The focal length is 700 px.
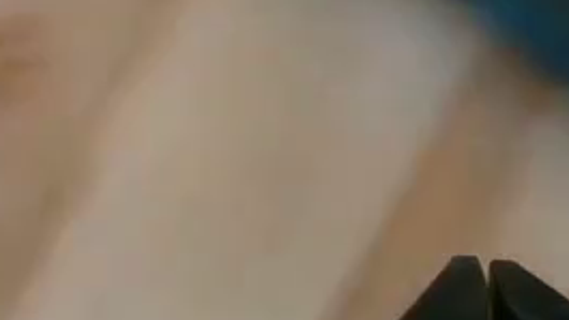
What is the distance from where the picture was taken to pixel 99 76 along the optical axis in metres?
0.114

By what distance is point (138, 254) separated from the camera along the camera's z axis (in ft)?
0.394

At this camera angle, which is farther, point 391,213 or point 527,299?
point 391,213

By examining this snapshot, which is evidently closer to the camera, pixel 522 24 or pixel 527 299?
pixel 527 299

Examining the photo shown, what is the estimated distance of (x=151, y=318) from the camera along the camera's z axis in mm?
123

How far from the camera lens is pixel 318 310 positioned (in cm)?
12.3

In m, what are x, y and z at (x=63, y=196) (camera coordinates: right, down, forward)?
(-0.034, 0.006, 0.118)

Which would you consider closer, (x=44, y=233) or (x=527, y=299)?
(x=527, y=299)

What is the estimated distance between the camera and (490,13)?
111 millimetres

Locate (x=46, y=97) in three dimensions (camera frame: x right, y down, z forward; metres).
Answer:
(-0.035, -0.009, 0.114)

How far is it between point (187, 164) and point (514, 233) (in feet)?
0.190

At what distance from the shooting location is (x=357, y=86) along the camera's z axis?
11.5 centimetres

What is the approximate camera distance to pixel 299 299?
0.123 meters

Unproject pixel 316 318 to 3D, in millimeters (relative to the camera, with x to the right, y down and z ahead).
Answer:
(6, 28, 124)

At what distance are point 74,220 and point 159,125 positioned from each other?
0.020 meters

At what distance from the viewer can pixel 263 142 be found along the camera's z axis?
11.7 cm

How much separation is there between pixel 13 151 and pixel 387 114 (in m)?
0.058

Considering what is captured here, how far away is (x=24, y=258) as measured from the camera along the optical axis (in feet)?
0.393

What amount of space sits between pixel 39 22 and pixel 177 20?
0.020 metres

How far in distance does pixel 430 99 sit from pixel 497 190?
21mm

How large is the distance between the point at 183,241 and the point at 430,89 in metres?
0.048
